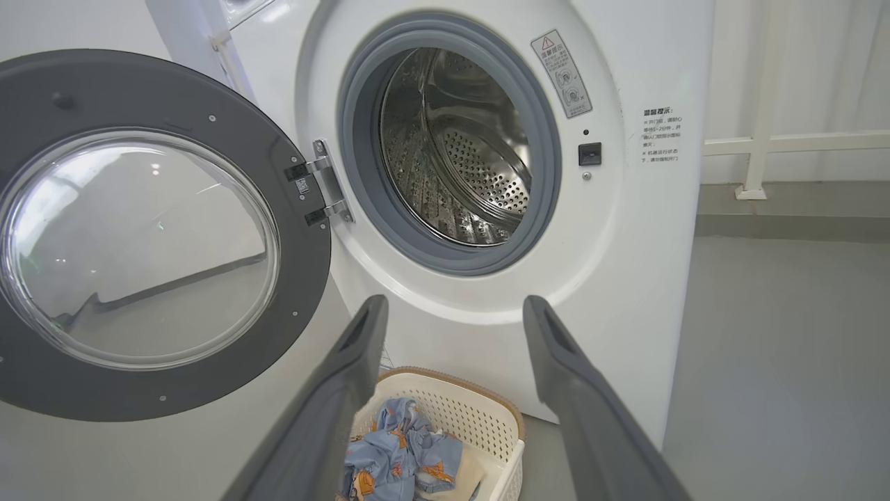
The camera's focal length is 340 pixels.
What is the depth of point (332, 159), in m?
0.509
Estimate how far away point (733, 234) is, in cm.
86.8
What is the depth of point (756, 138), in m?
0.803
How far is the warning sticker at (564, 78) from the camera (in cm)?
30.1
